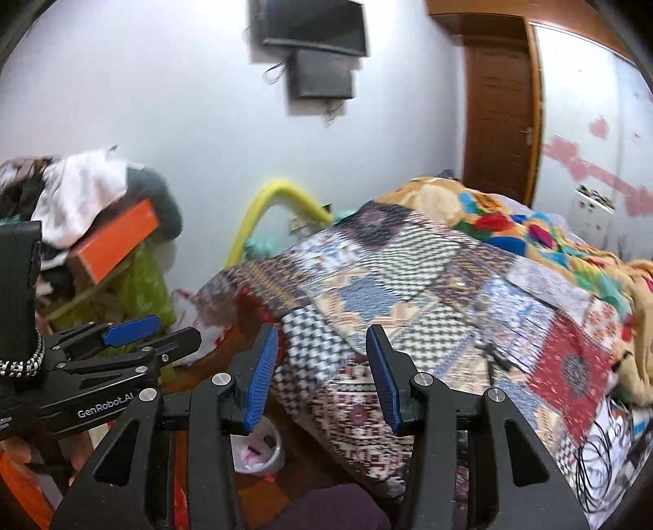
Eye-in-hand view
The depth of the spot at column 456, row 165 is 248.8 centimeters.
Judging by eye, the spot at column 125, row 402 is 8.0 centimeters from the camera.
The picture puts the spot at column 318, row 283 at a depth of 57.3 centimeters.
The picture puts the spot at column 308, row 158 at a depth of 132.6 centimeters.
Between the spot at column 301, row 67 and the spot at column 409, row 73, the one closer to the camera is the spot at column 301, row 67.
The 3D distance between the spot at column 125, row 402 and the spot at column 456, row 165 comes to 323.3 centimeters.
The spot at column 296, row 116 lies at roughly 116.0 centimeters from the camera.
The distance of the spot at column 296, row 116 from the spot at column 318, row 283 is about 103.6 centimeters.
